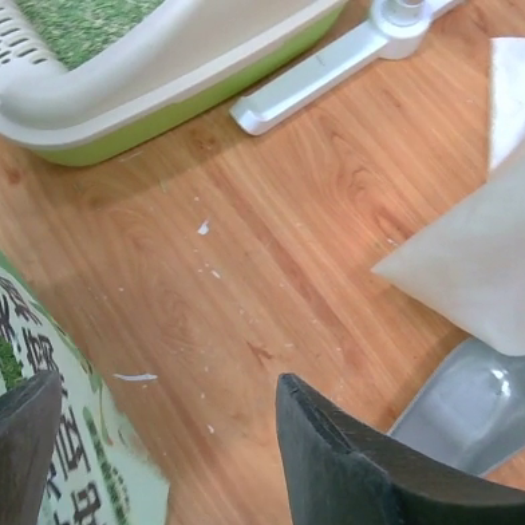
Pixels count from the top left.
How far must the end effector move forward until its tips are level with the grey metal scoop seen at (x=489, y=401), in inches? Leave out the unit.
5.0

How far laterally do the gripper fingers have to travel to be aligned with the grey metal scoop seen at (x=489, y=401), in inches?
right 9.3

